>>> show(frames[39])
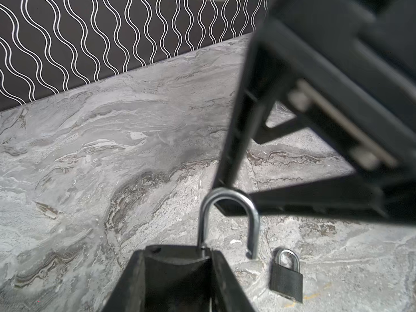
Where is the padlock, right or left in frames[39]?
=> right
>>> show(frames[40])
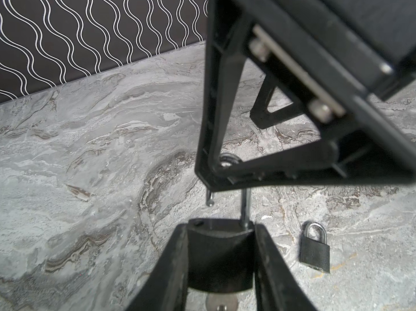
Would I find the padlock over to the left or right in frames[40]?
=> right
